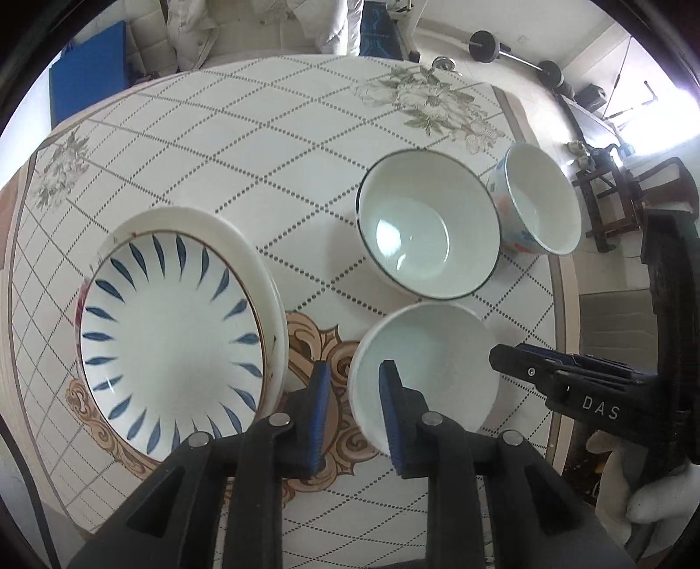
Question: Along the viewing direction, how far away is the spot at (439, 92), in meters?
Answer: 0.250 meters

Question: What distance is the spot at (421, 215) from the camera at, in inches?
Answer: 9.1 inches

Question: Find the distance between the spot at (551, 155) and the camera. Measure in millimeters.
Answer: 274 millimeters

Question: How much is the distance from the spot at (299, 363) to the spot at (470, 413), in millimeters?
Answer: 140 millimeters

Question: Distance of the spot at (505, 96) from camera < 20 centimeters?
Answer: No

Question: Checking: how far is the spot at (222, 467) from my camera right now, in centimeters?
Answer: 6.4 centimeters

